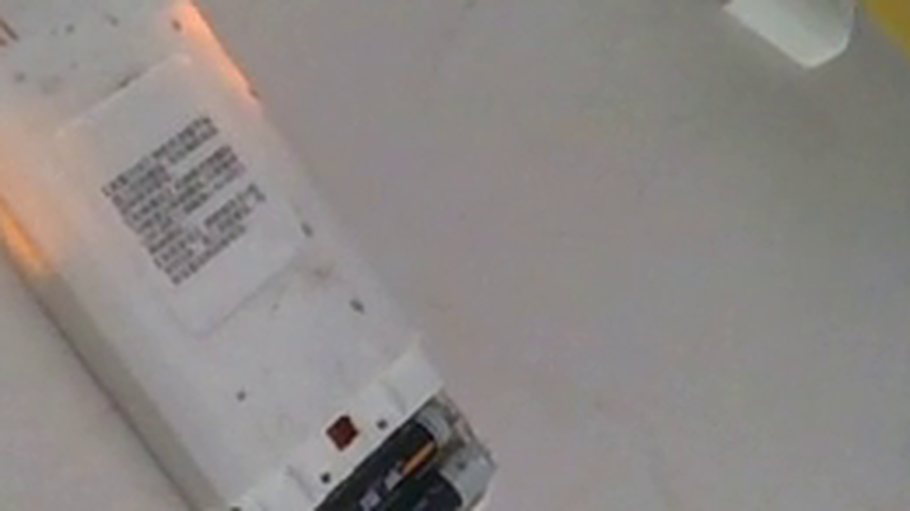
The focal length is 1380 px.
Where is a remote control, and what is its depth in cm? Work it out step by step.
Pixel: (190, 327)
Opposite edges: (93, 371), (323, 205)
Apparent size = sqrt((323 - 93)^2 + (371 - 205)^2) = 284 px
Physical size: about 5.1 cm
Depth = focal length * physical size / apparent size = 1380 * 5.1 / 284 = 24.8 cm
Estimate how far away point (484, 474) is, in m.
0.264
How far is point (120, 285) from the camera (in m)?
0.230
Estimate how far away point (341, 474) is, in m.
0.245
